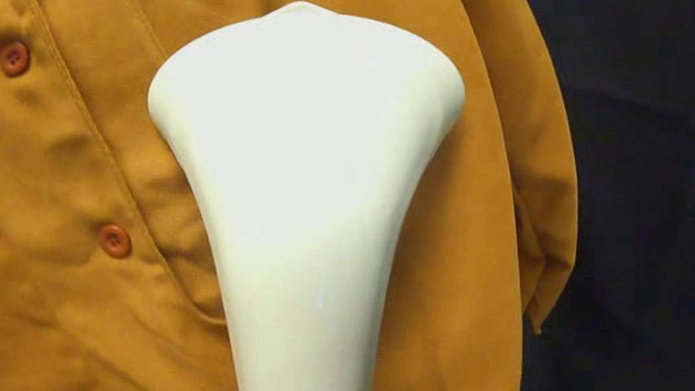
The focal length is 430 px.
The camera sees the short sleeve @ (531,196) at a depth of 0.25 m.
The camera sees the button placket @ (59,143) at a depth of 0.14 m.
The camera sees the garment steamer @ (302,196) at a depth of 0.11 m.
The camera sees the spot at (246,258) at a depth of 0.11 m.
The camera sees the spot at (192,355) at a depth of 0.17 m.
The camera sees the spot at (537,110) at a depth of 0.22 m.
